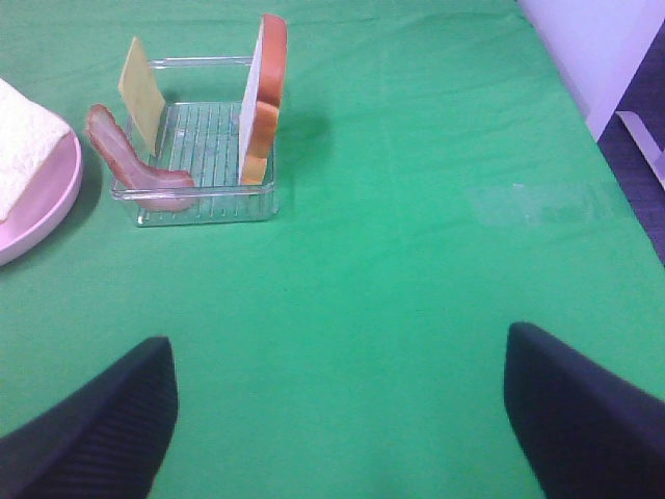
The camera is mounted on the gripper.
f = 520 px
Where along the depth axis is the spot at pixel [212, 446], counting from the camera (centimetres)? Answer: ~33.8 centimetres.
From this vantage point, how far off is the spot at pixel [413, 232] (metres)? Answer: ~0.455 metres.
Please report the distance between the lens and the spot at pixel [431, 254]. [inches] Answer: ~17.3 inches.
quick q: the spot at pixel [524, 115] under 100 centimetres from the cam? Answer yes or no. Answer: Yes.
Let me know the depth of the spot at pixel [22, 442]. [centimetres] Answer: ~7.6 centimetres.
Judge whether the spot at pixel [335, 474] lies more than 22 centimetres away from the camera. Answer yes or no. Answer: Yes.
